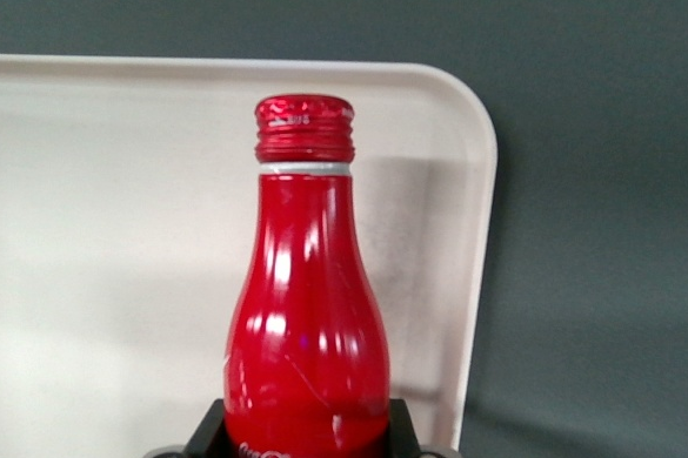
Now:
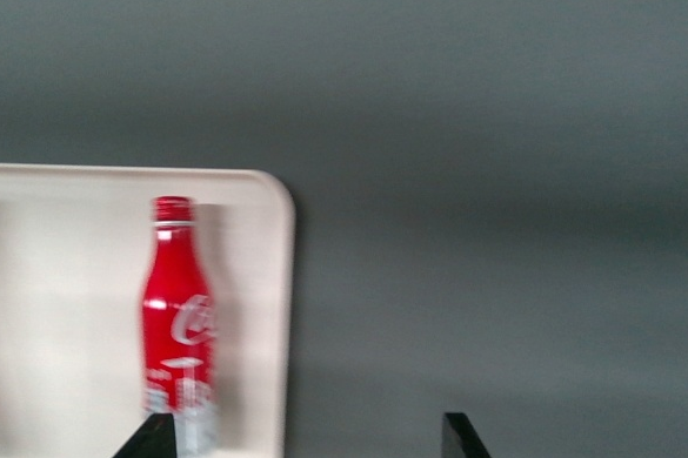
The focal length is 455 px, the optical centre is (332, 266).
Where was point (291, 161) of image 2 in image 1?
[488, 55]
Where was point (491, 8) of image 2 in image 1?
out of view
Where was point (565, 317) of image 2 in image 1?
out of view
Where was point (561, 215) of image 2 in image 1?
out of view
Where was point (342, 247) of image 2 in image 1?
[587, 227]
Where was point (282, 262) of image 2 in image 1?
[461, 251]
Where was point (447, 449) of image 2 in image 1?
on the gripper
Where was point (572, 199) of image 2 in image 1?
out of view
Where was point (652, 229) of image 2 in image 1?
out of view
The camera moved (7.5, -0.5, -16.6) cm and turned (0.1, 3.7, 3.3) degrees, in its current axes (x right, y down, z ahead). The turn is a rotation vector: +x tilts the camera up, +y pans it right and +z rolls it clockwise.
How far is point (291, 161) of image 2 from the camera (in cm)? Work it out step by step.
In image 1: (488, 55)
Lens distortion: small
With the camera's turn undone = (488, 55) rotated by (-0.1, -3.7, -3.3) degrees = (444, 52)
Shift in x = 444 - 291 = 153 px
Pixels from centre = 444 - 332 = 112 px
Depth = (focal length × move right - pixels from centre × move ahead) / shift = (455 × 7.5 - 112 × (-16.6)) / 153 = (3412.5 - (-1859.2)) / 153 = 5271.7 / 153 = 34.5 cm
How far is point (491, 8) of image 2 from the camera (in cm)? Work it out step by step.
In image 1: out of view, so can't triangulate
Depth ≈ 31.8 cm
